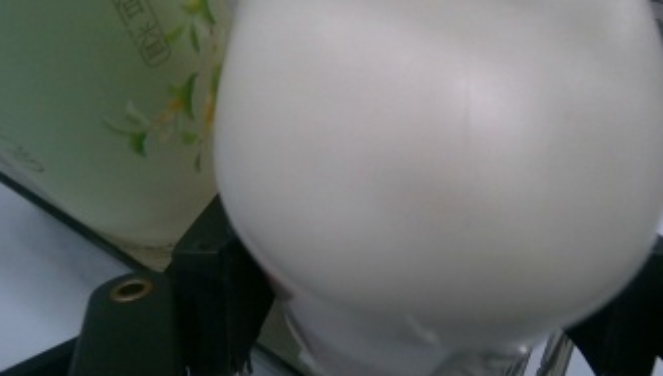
Input: What's the camera's distance to point column 249, row 276?
Output: approximately 8.3 cm
Input: In terms of distance to the camera, which is greater: point column 131, row 364 or point column 105, row 166?
Output: point column 105, row 166
Input: Along the viewing direction, how far away is point column 190, row 221?
Output: approximately 15.2 cm
Input: Now find how far point column 100, row 336 is from point column 105, row 166.
Output: approximately 7.4 cm
Input: How do point column 9, row 137 and point column 117, row 307 compare, which is closer to the camera?
Output: point column 117, row 307
